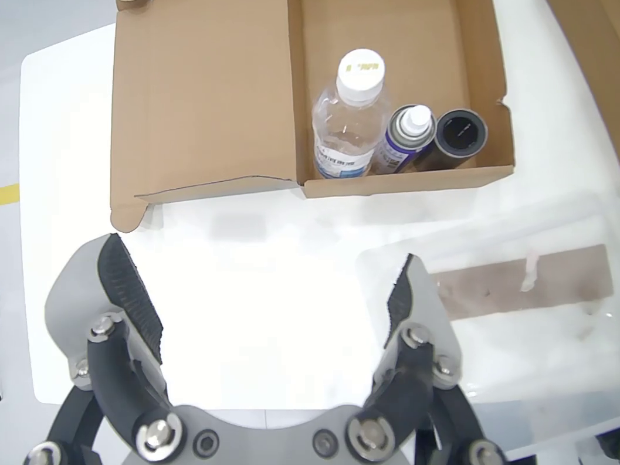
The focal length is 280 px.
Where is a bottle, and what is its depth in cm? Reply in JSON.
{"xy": [351, 111], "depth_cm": 20.4}
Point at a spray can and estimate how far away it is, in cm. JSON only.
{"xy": [411, 128], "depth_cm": 24.3}
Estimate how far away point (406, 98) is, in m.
0.34
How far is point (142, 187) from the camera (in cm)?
37.7
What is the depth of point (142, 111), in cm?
38.3
